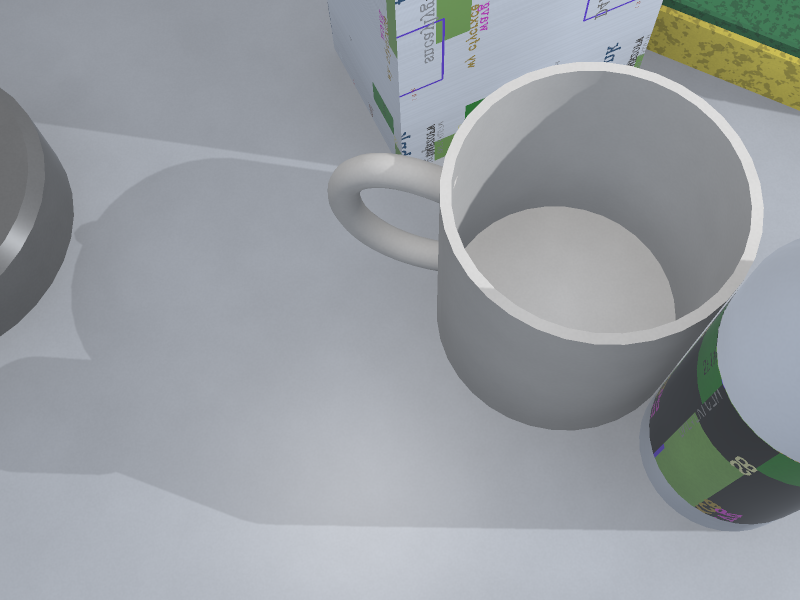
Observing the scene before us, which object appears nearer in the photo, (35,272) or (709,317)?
(709,317)

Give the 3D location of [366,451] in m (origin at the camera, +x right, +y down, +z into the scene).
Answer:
(-0.011, 0.049, 0.299)

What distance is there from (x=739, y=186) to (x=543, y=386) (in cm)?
7.6

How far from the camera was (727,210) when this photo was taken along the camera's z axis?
0.838 ft

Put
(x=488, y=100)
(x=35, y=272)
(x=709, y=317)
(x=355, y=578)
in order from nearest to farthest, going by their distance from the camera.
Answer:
(x=709, y=317)
(x=488, y=100)
(x=355, y=578)
(x=35, y=272)

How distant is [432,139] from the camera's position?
325 millimetres

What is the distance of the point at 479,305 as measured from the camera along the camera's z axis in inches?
9.40

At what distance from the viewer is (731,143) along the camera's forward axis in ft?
0.80

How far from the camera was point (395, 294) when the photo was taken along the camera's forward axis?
320 mm

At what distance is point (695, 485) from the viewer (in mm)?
260

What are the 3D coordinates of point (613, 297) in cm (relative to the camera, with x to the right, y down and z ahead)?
(7.3, -0.1, 31.3)

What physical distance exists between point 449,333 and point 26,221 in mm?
142

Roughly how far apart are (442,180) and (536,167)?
6.8cm

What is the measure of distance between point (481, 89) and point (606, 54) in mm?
52

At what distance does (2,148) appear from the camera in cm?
30.6

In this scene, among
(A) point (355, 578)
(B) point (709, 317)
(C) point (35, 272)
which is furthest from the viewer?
(C) point (35, 272)

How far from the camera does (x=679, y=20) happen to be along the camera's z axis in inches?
13.11

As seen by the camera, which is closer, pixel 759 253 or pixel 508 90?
pixel 508 90

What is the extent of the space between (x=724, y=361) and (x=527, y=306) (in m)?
0.11

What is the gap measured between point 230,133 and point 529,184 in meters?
0.12

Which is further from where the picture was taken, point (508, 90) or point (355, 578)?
point (355, 578)

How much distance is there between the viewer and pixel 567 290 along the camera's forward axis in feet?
1.03

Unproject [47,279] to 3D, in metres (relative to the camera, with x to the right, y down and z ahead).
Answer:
(-0.122, -0.007, 0.317)
